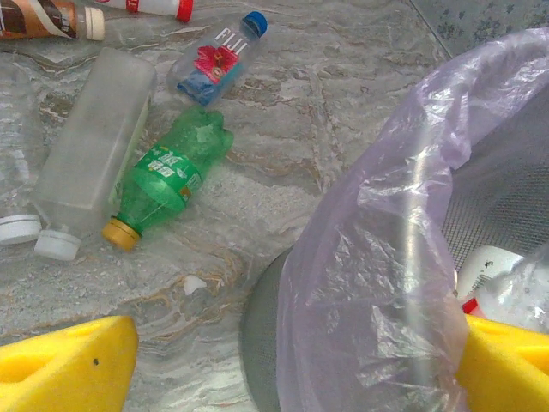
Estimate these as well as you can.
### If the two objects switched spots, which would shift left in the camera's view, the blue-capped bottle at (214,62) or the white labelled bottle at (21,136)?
The blue-capped bottle

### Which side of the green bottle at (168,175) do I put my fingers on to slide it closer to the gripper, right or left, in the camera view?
Left

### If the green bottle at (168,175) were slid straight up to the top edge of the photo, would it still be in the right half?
No

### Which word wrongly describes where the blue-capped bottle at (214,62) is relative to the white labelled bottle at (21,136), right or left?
Left

